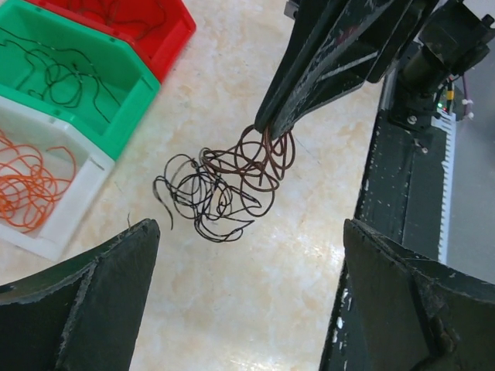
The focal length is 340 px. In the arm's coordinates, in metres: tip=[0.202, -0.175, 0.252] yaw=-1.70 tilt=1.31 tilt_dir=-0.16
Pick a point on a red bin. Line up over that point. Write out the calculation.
Red bin: pixel (151, 23)
Spot straight below the gripper: (221, 295)
Gap right in the picture ~ -0.119 m
Gap up in the picture ~ 0.371 m
Picture right, in the arm's axes = (cos(yaw), sin(yaw)) = (cos(-1.70), sin(-1.70)) = (-0.129, -0.992)
Picture up, in the arm's axes = (-sin(yaw), cos(yaw)) = (0.992, -0.129)
Move = gap right * picture right + gap up * picture up = -0.119 * (-0.129, -0.992) + 0.371 * (0.992, -0.129) = (0.383, 0.070) m
Target = tip + move = (0.202, -0.175) + (0.383, 0.070) = (0.585, -0.105) m
Distance to move = sqrt(0.383**2 + 0.070**2) = 0.389 m
Lined up already (within 0.02 m)? 0.389 >= 0.02, so no
